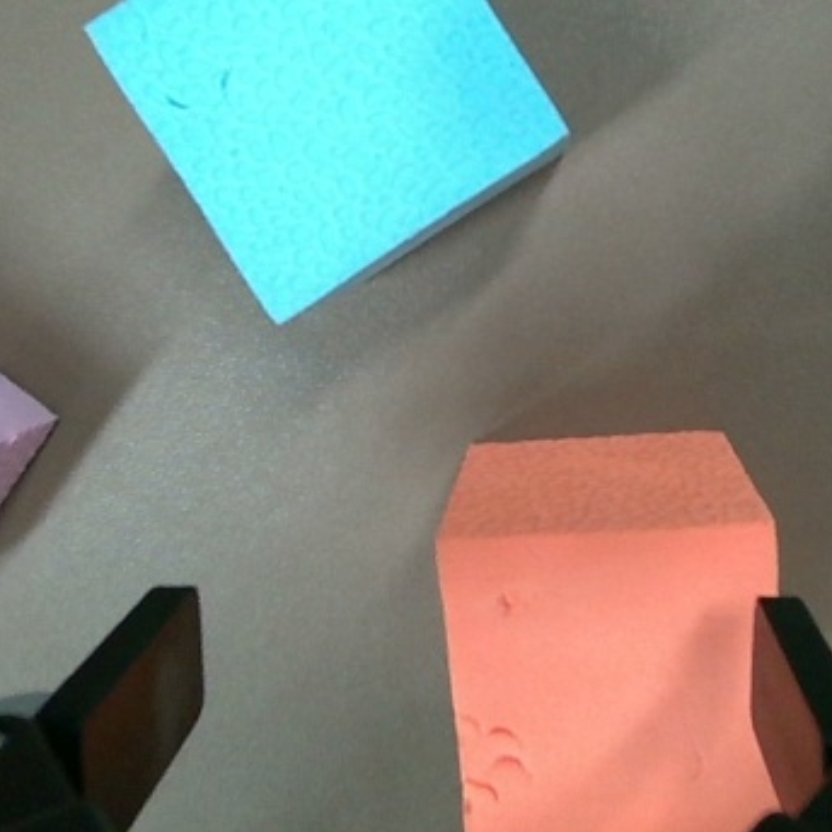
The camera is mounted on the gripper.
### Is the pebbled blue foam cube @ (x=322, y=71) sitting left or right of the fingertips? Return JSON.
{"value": "left"}

